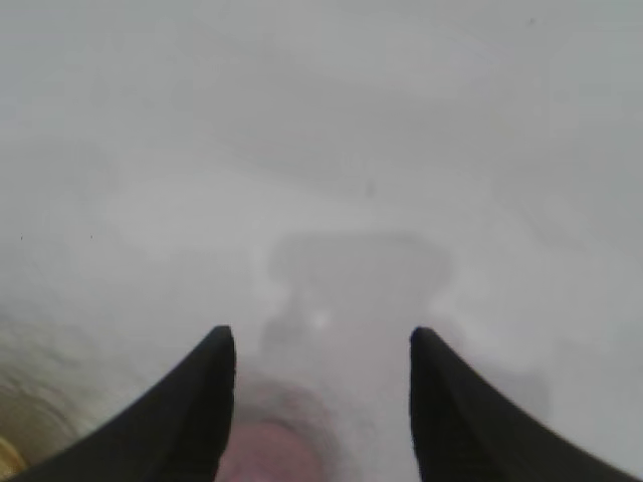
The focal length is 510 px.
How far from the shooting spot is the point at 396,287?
242mm

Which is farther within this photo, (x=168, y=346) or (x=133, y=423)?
(x=168, y=346)

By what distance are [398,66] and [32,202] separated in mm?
202

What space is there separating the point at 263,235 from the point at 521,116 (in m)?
0.14

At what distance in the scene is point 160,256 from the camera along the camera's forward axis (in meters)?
0.26

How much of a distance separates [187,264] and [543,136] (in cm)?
18.7

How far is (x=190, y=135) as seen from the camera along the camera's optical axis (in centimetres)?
27.0

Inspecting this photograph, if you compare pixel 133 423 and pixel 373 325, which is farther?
pixel 373 325

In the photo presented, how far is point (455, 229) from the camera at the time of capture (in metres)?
0.25

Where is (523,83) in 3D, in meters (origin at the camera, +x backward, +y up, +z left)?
(-0.268, 0.076, -0.103)

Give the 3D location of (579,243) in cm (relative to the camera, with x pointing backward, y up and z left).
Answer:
(-24.3, -0.6, -11.9)

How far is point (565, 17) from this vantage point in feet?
0.90

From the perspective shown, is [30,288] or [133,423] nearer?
[133,423]

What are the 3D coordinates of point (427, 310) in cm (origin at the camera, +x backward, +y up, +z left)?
(-24.0, -3.8, -4.8)

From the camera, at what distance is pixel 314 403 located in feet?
0.79

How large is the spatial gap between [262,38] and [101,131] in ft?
0.32

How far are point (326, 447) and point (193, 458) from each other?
0.17 metres

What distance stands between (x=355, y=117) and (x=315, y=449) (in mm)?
163

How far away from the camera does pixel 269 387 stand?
24.5 centimetres

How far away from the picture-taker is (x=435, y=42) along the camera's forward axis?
27.5 cm

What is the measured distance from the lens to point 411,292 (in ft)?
0.79
